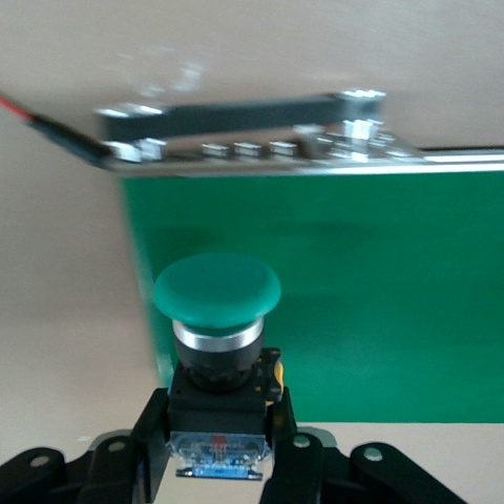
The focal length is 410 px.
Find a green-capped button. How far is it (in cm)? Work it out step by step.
Position in the image: (209, 291)
Endpoints: (154, 290), (279, 290)
Span in pixels = 279 - 154 = 125 px
Physical span ≈ 4.1 cm
Distance from the camera = focal length × physical span / span in pixels = 410 × 4.1 / 125 = 13.4 cm
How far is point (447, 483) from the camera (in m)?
0.371
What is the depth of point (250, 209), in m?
0.177
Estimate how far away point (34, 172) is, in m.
0.243
